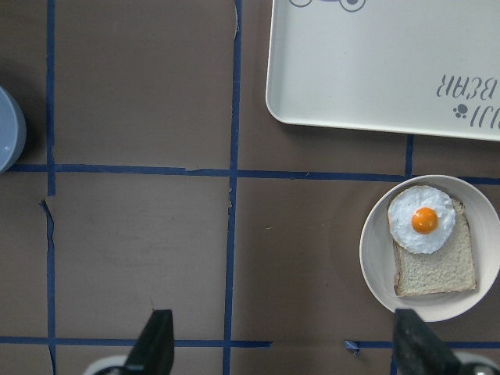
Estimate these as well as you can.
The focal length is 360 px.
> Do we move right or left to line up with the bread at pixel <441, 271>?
right
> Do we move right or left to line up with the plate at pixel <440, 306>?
right
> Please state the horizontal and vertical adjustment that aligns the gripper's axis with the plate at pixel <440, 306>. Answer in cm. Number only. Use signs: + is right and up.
[24.8, -14.2]
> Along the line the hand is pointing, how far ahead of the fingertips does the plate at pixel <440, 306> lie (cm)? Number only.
32.7
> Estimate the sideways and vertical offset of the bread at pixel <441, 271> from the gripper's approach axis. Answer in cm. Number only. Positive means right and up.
[24.7, -9.1]
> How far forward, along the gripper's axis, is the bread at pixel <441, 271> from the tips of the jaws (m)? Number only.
0.325
